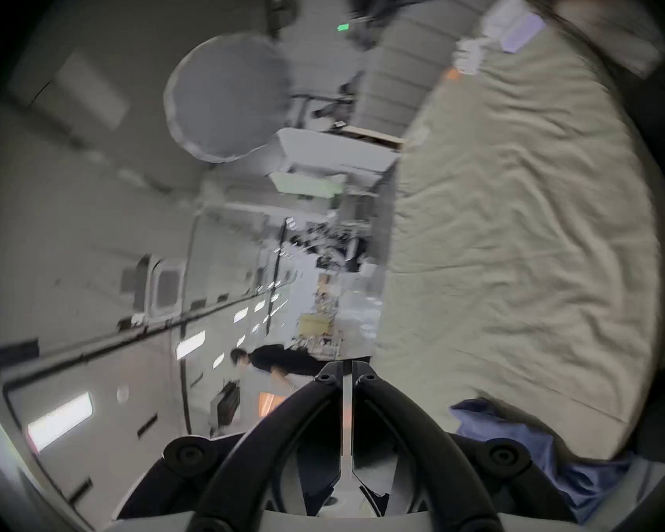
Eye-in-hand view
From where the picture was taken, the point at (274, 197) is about 243 in away.
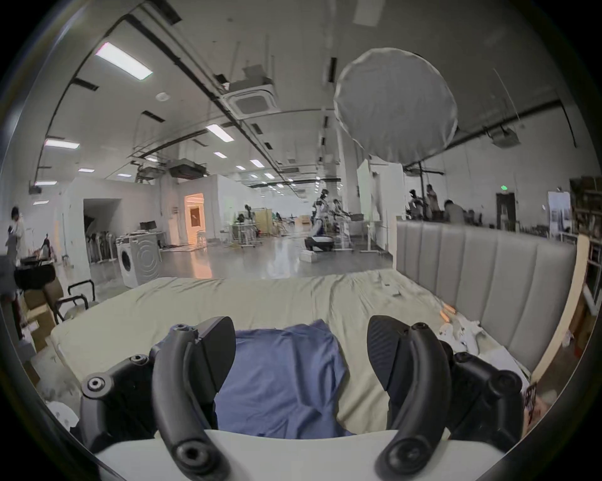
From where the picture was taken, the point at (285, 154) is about 310 in away.
